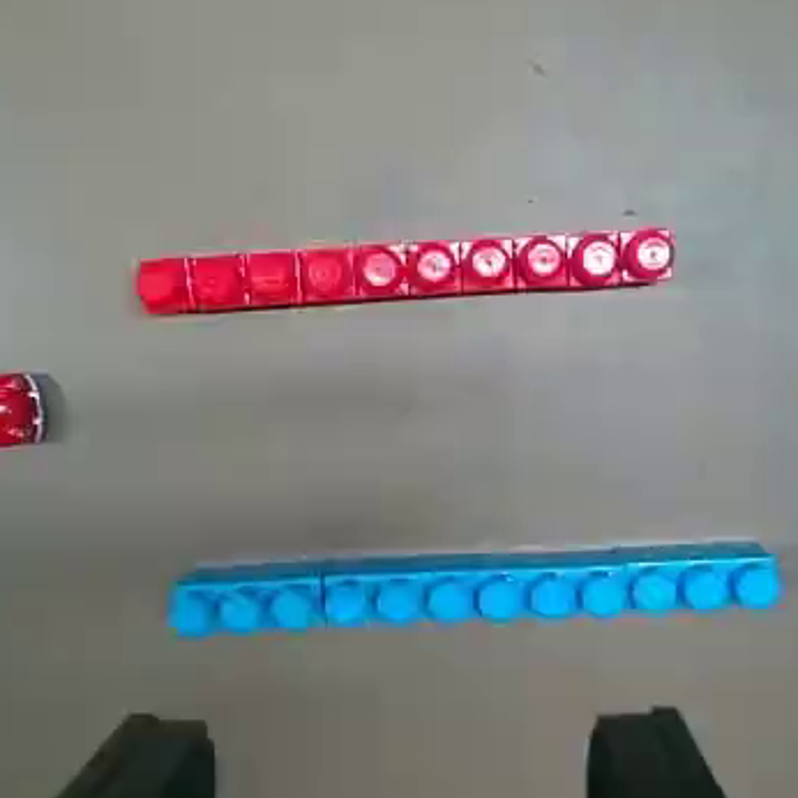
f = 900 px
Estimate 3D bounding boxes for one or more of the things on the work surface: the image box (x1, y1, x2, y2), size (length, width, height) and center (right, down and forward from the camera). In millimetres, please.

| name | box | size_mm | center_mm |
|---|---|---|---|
| blue block strip | [168, 544, 782, 637] | [370, 36, 55] | [47, 116, 558] |

